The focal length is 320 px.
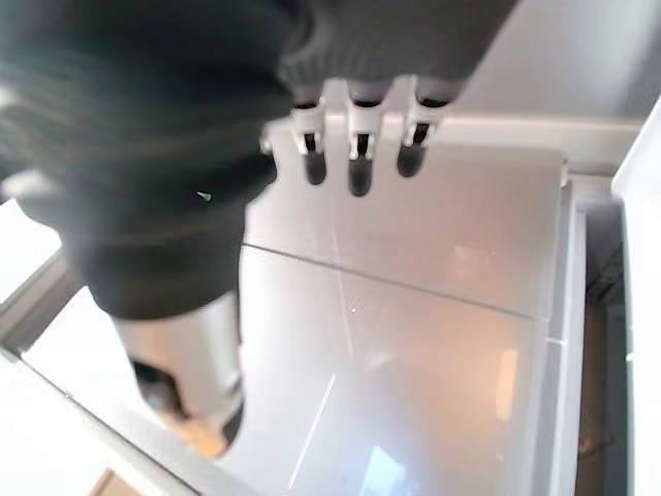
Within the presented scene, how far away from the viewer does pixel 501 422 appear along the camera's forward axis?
0.471m

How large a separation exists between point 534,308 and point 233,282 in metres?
0.621

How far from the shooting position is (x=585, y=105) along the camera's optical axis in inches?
26.33

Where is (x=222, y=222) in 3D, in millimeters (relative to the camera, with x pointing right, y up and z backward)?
(-18, 8, -64)

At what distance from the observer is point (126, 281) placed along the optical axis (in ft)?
0.197

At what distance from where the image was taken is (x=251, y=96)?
0.062 metres

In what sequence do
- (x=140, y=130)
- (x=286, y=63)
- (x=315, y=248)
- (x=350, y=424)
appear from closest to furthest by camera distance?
(x=140, y=130) < (x=286, y=63) < (x=350, y=424) < (x=315, y=248)

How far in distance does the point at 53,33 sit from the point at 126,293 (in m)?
0.041

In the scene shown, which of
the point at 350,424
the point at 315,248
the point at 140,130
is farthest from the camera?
the point at 315,248

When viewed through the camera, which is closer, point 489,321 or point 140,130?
point 140,130

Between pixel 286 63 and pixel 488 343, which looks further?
pixel 488 343

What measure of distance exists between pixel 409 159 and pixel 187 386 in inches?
6.22

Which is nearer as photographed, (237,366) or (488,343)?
(237,366)

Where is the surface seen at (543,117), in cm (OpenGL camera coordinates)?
(49.3, 32.0, -71.6)

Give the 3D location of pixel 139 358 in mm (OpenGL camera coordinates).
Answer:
(-38, -20, -71)

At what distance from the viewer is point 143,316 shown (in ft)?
0.209

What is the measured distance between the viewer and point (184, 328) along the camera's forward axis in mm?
68

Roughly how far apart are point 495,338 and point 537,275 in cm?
15.4

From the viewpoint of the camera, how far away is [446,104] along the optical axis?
0.485ft

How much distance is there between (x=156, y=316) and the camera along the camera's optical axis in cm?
6.4

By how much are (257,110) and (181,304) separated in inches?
1.63

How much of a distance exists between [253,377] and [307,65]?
0.549 meters

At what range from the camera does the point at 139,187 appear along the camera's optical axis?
53mm
